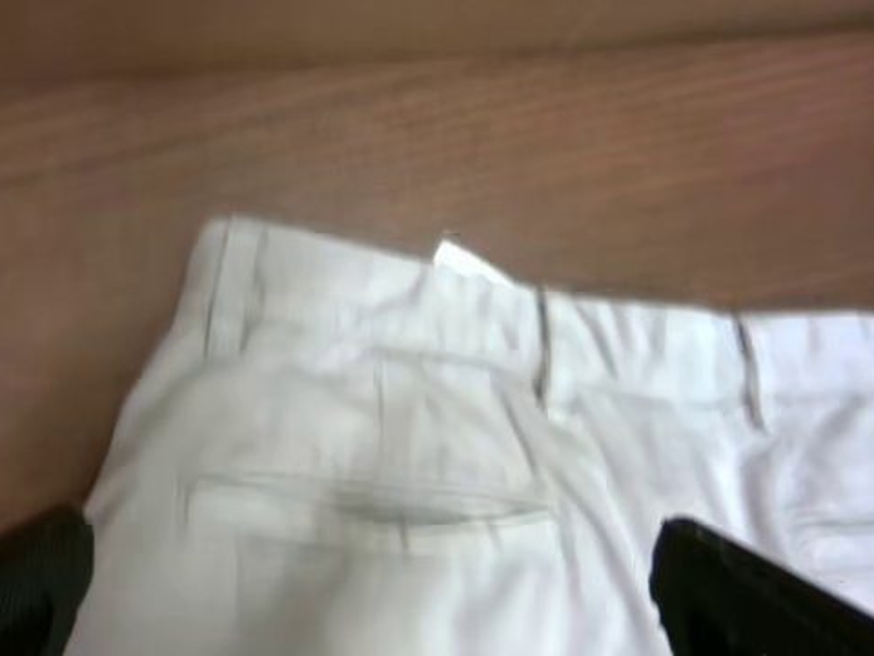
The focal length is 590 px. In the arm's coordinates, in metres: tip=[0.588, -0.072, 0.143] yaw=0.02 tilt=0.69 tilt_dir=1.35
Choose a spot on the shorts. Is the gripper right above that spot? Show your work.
Shorts: pixel (419, 438)
Going straight down, the gripper lands at: (302, 487)
Offset right in the picture: about 0.047 m
Offset up in the picture: about 0.020 m
Picture right, in the arm's axes = (cos(yaw), sin(yaw)) = (cos(0.02), sin(0.02)) = (1.000, 0.020)
Picture up, in the arm's axes = (-sin(yaw), cos(yaw)) = (-0.020, 1.000)
Move = offset right * picture right + offset up * picture up = 0.047 * (1.000, 0.020) + 0.020 * (-0.020, 1.000) = (0.047, 0.021) m
Goal = tip + move = (0.588, -0.072) + (0.047, 0.021) = (0.635, -0.051) m
Distance to move = sqrt(0.047^2 + 0.021^2) = 0.051 m
Lined up (within 0.02 m)? 0.051 >= 0.02, so no
